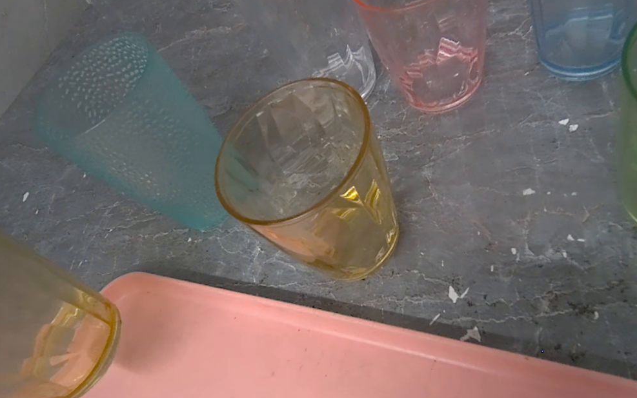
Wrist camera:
Q: which one is more distant the spot at <299, 333> or the spot at <17, 141>
A: The spot at <17, 141>.
Q: camera to the spot at <474, 322> distance pls
Answer in centimeters.
A: 22.3 centimeters.
Q: How far are the spot at <101, 320> and the spot at <299, 333> from each other (centimeters)?
A: 10.5 centimeters.
Q: From the spot at <410, 269>, how far is the spot at <17, 141> (centimeters)?
A: 48.8 centimeters.
Q: How far does the camera sit from the spot at <101, 320> (centimeters)?
A: 25.4 centimeters.
